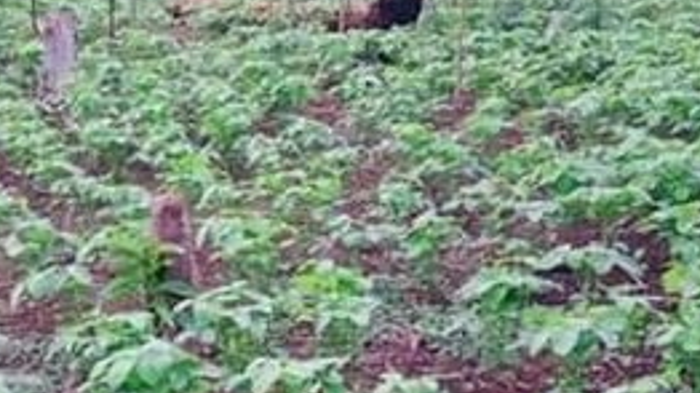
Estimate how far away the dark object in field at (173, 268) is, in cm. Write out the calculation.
Opposite edges: (175, 194), (173, 328)
Actual size: about 37.4 cm
Size in the image = sqrt((175 - 173)^2 + (328 - 194)^2) = 134 px
Focal length: about 1440 px
Depth = focal length * actual size / size in the image = 1440 * 37.4 / 134 = 401.9 cm
